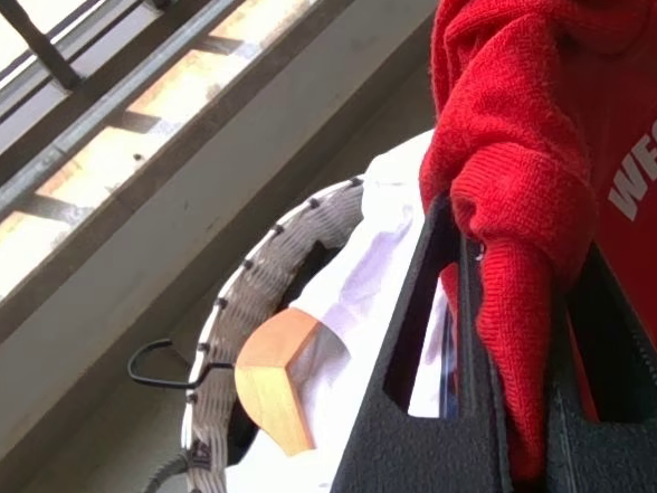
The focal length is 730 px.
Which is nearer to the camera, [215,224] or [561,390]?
[561,390]

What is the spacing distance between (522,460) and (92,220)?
2.462 ft

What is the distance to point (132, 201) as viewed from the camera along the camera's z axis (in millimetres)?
809

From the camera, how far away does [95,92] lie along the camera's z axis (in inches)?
31.56

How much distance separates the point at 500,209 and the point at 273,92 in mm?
833

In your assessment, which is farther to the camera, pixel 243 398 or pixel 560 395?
pixel 243 398

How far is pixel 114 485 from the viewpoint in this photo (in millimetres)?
935

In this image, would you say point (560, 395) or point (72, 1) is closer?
point (560, 395)

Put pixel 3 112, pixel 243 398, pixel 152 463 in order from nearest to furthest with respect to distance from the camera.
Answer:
pixel 243 398
pixel 3 112
pixel 152 463

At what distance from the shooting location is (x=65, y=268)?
790mm

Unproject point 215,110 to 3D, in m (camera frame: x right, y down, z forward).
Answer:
(-0.120, -0.150, 0.821)

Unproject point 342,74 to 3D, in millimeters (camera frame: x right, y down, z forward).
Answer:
(22, -231, 980)

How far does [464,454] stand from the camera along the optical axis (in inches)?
2.94

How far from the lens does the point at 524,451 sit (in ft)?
0.250

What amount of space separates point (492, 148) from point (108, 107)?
792 mm

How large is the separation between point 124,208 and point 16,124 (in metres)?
0.131

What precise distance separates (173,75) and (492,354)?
80.5cm

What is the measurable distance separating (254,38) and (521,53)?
79.2 centimetres

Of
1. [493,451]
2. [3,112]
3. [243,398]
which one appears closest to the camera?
[493,451]

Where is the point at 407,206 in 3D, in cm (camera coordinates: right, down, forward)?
(6.8, -3.4, 61.1)

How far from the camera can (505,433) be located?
7.7cm

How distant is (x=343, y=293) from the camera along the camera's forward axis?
60.3cm

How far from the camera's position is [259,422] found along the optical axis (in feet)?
1.910
